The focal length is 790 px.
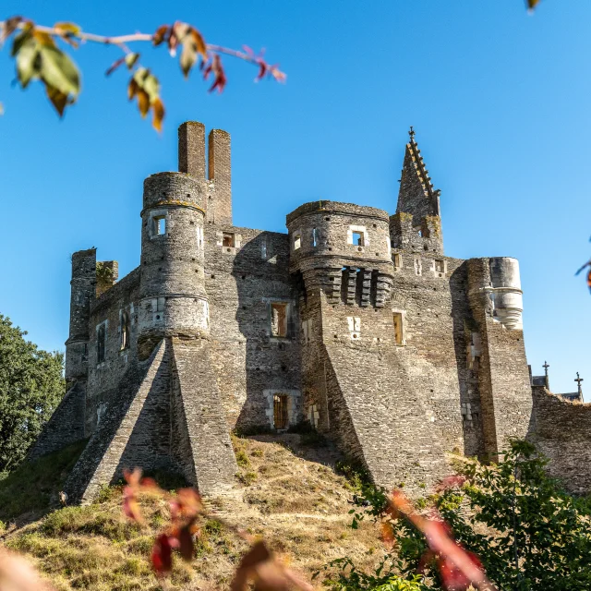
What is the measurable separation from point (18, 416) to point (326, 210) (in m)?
20.6

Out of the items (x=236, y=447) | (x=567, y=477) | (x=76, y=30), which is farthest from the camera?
(x=567, y=477)

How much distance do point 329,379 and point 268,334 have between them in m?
2.94

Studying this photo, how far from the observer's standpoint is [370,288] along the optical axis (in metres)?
29.8

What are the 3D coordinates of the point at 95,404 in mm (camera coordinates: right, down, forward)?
(-8191, 4446, 32312)

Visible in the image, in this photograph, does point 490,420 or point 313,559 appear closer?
point 313,559

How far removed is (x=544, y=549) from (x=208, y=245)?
1852cm

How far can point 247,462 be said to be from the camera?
24781 mm

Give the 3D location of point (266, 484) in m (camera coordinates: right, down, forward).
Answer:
(-0.88, 5.71, 23.86)

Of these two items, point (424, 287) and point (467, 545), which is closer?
point (467, 545)

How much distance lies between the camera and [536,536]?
1265 centimetres

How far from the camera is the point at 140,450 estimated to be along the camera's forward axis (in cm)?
2472

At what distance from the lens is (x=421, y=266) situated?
1293 inches

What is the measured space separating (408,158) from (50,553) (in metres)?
25.6

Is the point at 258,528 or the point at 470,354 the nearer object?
the point at 258,528

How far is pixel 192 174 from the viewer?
102ft

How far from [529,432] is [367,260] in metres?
9.87

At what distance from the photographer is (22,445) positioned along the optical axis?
39.5 metres

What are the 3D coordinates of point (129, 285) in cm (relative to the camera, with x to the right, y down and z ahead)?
(-647, -38, 3080)

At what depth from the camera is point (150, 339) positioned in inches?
1038

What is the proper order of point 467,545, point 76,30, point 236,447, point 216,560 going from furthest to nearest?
1. point 236,447
2. point 216,560
3. point 467,545
4. point 76,30

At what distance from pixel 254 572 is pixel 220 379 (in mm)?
25108

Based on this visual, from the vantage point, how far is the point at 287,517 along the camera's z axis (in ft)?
73.2
